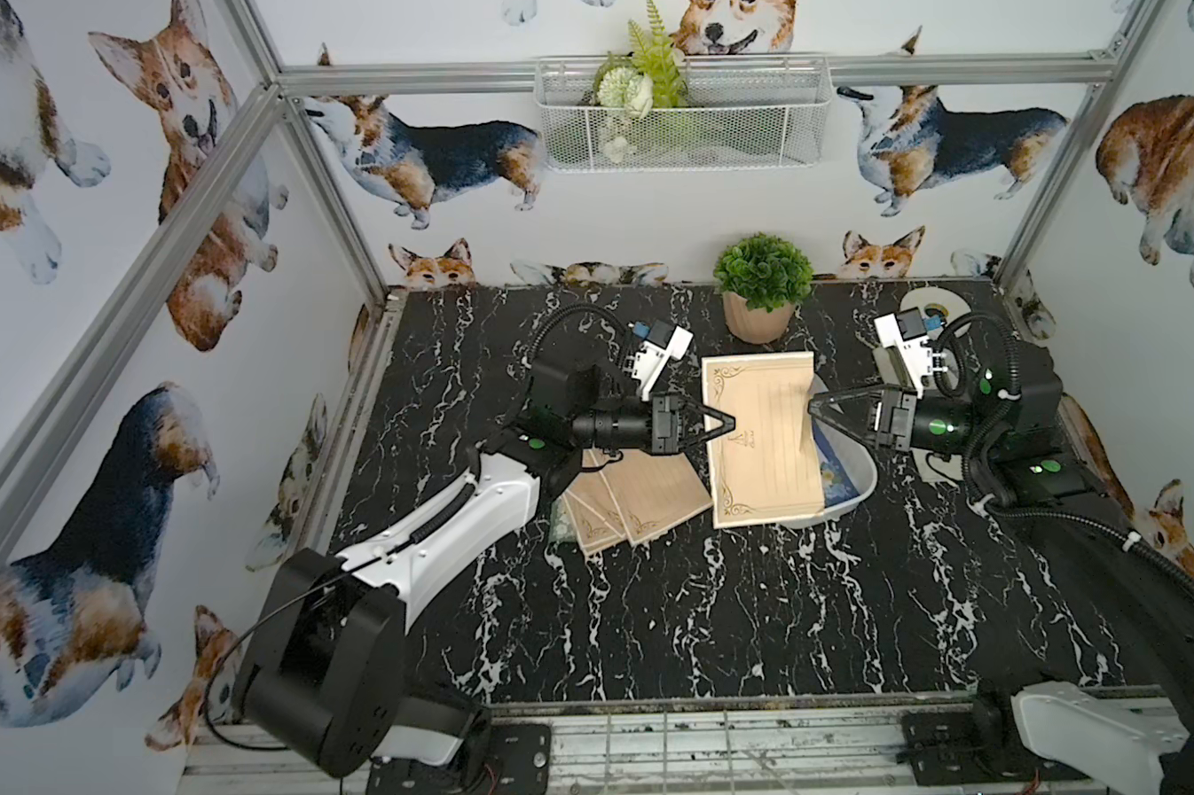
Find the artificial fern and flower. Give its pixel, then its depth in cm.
(627, 89), 83.7 cm
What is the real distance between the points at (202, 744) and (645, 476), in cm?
61.1
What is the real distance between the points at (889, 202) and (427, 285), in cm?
85.9
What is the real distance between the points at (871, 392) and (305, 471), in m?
0.86
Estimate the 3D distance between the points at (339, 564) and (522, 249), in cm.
80.9
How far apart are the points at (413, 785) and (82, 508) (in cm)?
44.6
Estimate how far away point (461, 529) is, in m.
0.52
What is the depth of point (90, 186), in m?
0.64
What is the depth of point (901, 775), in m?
0.75
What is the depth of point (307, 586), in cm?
44.1
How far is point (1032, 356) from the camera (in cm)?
60.4
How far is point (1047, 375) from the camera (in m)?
0.59
